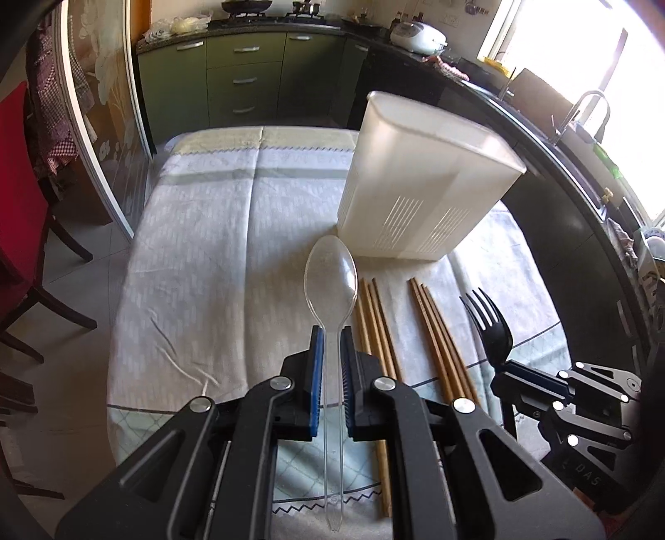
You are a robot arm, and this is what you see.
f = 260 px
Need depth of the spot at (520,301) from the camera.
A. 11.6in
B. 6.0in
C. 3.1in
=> A.
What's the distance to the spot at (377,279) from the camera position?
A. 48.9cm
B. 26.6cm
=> B.
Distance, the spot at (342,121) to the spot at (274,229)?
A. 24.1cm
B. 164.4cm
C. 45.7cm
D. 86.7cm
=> B.
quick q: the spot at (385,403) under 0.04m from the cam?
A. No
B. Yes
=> A.
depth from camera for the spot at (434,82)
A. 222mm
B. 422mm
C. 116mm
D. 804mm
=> D.
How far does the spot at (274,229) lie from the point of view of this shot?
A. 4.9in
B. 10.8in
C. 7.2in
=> B.
